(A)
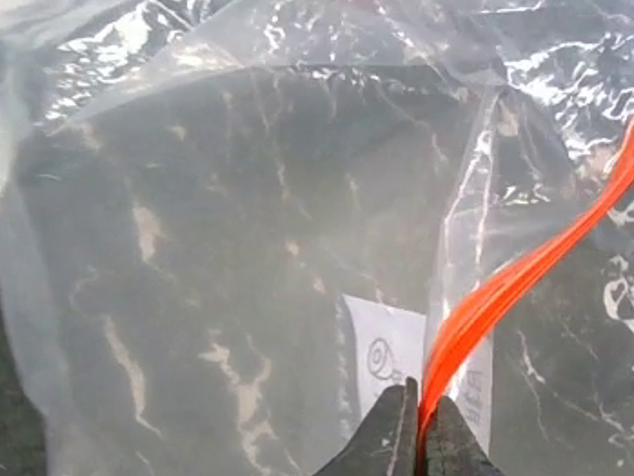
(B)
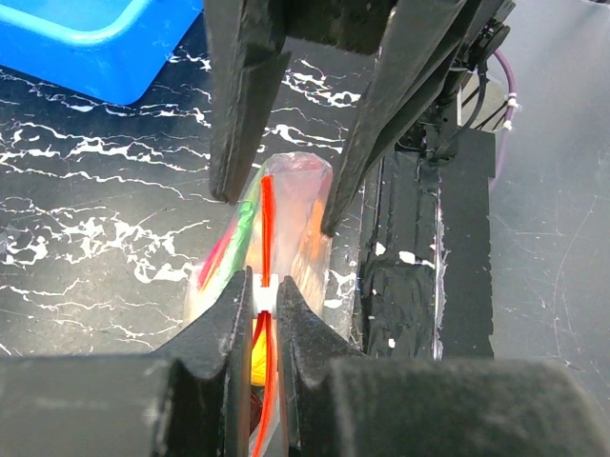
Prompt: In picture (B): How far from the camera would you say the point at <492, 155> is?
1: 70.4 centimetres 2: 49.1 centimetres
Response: 2

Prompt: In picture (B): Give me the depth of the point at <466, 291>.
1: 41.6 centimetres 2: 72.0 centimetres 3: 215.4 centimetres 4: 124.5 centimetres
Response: 1

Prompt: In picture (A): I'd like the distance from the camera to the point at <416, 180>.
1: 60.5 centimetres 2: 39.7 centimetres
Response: 2

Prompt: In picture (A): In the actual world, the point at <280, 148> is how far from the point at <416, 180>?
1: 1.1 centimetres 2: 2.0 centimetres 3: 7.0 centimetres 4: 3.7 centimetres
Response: 3

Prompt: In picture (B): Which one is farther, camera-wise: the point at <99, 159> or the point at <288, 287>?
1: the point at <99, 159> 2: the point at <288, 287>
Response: 1

